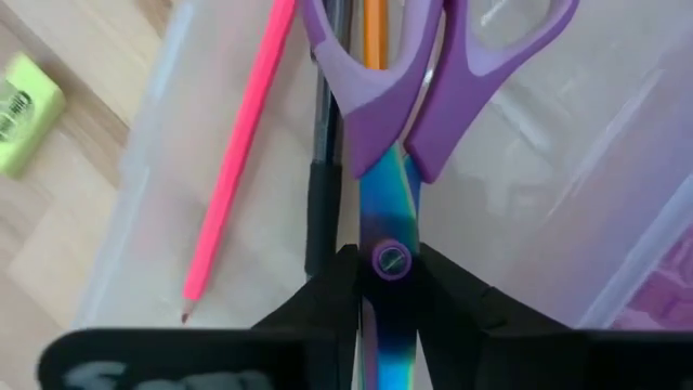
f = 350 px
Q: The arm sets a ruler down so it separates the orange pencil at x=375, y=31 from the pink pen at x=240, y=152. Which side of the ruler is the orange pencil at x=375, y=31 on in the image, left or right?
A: right
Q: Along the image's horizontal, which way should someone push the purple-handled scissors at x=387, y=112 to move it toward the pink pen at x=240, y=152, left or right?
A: left
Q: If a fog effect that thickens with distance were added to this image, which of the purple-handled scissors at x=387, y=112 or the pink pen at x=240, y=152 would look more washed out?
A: the pink pen
